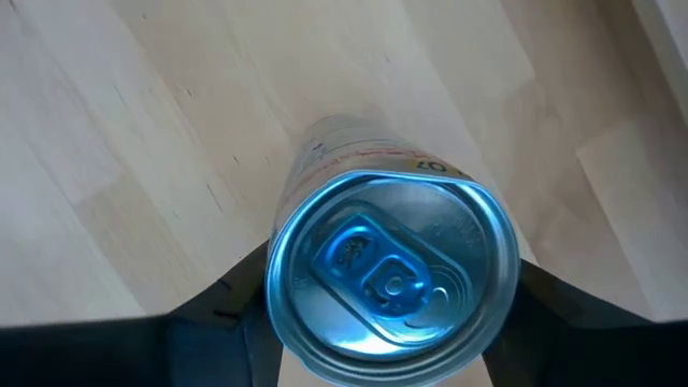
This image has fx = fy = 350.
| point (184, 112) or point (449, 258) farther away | Point (184, 112) |
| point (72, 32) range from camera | 20 centimetres |
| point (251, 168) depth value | 21 centimetres |
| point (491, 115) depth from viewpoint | 20 centimetres |
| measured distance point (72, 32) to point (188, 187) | 11 centimetres |
